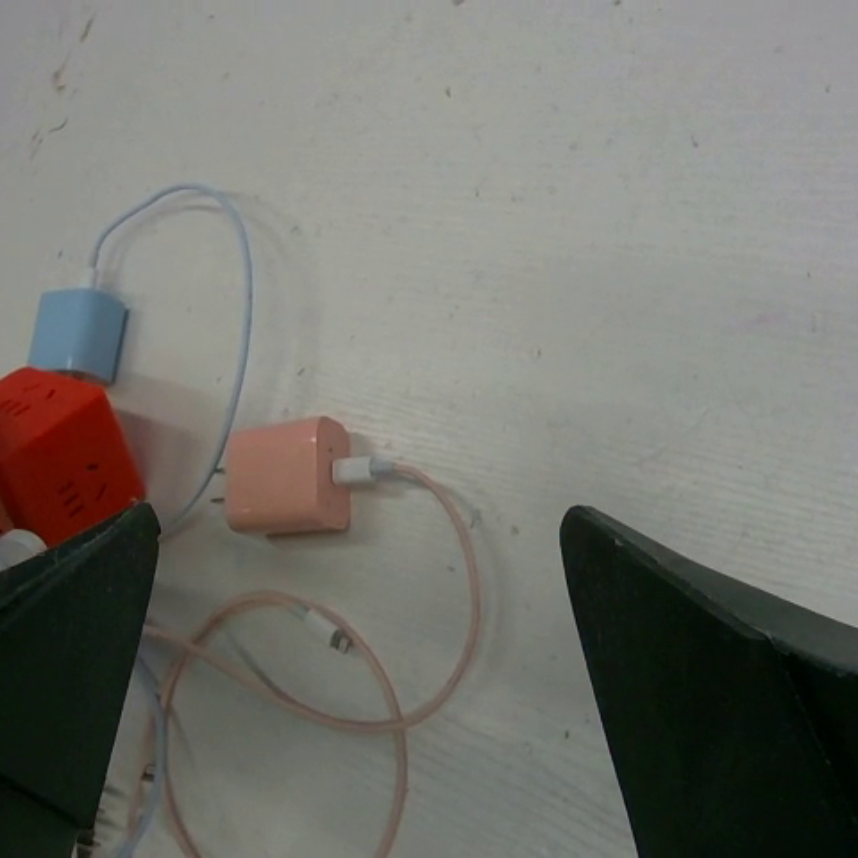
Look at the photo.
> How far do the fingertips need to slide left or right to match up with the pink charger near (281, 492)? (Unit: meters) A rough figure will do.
0.03 m left
